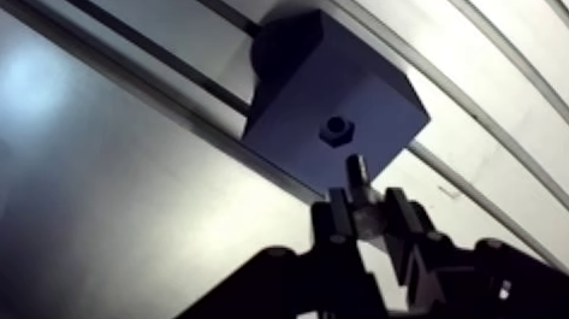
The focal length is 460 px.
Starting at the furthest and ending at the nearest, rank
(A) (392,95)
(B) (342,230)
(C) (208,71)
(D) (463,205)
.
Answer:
(D) (463,205) > (C) (208,71) > (A) (392,95) > (B) (342,230)

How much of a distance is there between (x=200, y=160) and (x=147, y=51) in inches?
3.39

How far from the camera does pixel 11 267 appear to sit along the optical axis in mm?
398

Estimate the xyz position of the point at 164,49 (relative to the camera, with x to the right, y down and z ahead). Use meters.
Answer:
(-0.082, -0.075, 0.304)

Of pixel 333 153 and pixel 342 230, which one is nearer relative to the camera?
pixel 342 230

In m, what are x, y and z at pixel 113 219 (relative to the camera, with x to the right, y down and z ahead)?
(-0.140, 0.049, 0.359)

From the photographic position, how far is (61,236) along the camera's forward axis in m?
0.37

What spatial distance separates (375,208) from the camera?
169 millimetres

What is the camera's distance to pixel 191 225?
358mm

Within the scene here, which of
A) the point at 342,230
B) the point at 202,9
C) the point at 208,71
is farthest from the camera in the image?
the point at 208,71

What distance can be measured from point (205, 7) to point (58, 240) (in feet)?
0.80

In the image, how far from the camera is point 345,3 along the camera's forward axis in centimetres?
28.1

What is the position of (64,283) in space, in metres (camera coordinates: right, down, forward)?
(-0.215, 0.121, 0.403)

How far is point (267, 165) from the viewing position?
0.34 metres

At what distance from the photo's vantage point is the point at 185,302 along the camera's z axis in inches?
15.98

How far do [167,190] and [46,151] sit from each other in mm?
104

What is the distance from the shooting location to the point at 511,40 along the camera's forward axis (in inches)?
11.07

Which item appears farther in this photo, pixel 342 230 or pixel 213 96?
pixel 213 96

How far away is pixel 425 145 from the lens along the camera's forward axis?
325 mm

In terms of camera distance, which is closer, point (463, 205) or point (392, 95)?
point (392, 95)

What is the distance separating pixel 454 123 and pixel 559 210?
0.467ft

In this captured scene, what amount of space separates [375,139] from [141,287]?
0.27 m

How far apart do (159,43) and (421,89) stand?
0.590 feet
